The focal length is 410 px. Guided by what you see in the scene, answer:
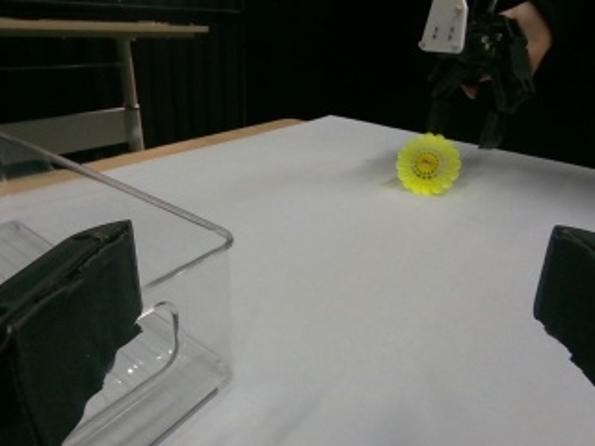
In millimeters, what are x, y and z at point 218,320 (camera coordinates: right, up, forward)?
(-34, -42, 172)

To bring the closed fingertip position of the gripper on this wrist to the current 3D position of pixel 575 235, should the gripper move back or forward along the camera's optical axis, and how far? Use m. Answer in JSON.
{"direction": "back", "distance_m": 0.033}

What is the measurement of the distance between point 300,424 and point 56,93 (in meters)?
2.213

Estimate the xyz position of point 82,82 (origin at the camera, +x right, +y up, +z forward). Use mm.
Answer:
(-1059, 692, 1984)

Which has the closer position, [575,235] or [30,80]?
[575,235]

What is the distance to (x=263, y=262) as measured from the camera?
296 mm

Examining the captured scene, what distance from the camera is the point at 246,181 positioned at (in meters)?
0.436

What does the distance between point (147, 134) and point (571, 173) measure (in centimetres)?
203.3

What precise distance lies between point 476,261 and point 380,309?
109 mm

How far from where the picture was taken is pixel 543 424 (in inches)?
7.33

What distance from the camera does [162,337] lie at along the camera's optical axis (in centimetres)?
15.0

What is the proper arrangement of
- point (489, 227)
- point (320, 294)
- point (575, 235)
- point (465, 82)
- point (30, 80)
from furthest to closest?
point (30, 80)
point (465, 82)
point (489, 227)
point (320, 294)
point (575, 235)

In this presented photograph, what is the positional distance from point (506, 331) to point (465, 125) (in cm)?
49.9

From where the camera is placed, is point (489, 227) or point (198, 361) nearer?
point (198, 361)

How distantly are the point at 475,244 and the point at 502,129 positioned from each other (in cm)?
16.4

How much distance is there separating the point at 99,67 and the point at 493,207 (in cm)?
213.7

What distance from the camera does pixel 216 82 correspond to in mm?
2298

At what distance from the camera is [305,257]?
30.6cm

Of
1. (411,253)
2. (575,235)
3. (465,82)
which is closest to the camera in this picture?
(575,235)

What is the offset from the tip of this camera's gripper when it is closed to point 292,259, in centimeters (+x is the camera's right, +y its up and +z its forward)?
(-1.4, -1.9, 18.8)

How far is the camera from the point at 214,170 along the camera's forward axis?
0.462m

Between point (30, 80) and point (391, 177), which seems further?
point (30, 80)

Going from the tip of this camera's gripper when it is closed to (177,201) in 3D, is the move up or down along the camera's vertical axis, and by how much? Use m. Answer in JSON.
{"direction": "up", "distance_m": 0.028}

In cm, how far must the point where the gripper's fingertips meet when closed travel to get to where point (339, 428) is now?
10.7

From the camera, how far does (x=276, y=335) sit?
229 mm

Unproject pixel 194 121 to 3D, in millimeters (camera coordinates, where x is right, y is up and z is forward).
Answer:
(-587, 577, 2299)

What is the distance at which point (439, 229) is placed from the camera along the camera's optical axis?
35.8cm
